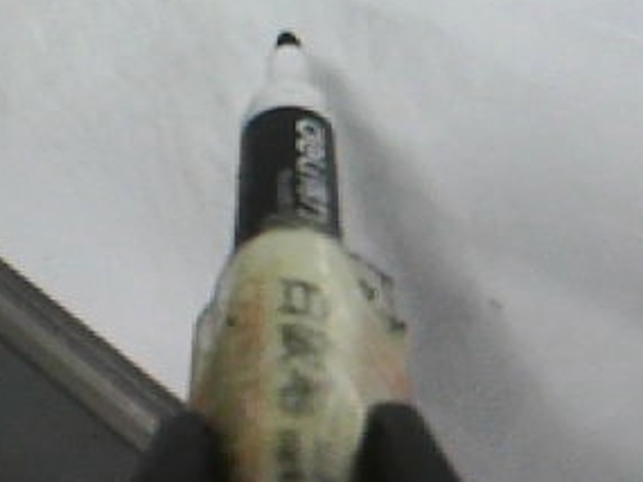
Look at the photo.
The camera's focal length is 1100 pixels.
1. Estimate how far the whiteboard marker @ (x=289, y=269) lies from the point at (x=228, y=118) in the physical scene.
95 millimetres
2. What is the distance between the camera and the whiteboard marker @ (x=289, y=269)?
130 millimetres
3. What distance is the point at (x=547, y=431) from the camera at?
198 millimetres
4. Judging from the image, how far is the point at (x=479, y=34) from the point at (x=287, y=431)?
92 millimetres
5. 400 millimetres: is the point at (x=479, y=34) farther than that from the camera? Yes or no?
no
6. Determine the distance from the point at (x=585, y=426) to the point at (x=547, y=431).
8 millimetres
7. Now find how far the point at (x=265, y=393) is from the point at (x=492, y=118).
85 millimetres
